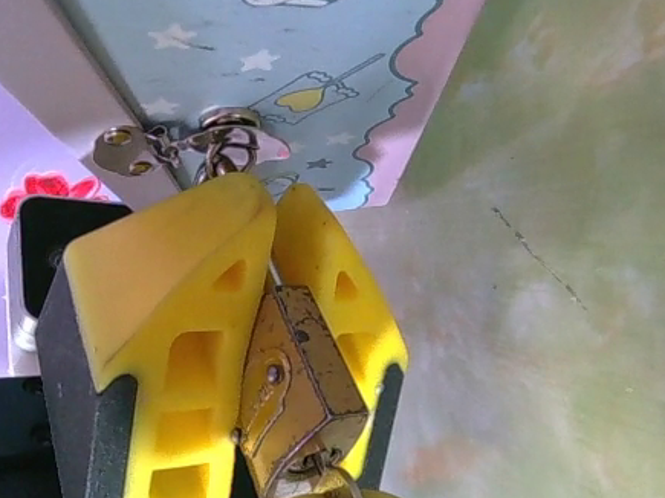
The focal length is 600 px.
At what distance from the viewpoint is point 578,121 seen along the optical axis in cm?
11.0

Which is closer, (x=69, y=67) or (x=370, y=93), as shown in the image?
(x=69, y=67)

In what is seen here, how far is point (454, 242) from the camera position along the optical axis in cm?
16.9

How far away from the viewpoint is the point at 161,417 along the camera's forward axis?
94mm

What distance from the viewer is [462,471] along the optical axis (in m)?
0.18

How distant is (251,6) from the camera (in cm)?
8.5

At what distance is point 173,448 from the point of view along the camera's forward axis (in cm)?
9.6

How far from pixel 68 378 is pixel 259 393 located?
34mm

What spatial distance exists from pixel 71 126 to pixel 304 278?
0.05 meters

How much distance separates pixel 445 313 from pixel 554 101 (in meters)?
0.08

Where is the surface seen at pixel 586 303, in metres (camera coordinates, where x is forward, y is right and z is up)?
(0.114, 0.049, -0.011)

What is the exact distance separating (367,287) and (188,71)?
4.7cm

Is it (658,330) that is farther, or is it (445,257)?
(445,257)

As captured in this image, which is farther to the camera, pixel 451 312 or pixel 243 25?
pixel 451 312

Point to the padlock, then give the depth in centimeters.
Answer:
[295, 391], 8.9 centimeters

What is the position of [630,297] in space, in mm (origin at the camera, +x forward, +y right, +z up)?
(102, 52, -8)

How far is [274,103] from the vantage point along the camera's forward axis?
114mm

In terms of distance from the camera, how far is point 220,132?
11.7cm
